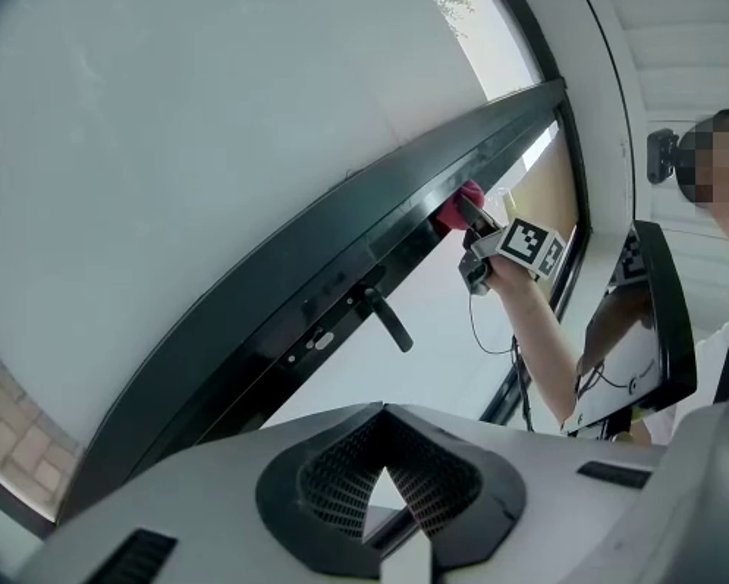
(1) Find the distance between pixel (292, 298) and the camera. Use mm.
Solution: 207 millimeters
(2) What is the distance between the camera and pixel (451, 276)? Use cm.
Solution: 38.5 centimeters
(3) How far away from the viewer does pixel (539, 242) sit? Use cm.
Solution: 22.4 centimeters
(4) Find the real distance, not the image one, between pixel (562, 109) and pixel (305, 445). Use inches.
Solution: 42.7 inches
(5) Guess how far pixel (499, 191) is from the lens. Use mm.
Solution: 377 millimeters
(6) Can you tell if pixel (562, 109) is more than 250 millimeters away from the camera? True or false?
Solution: true
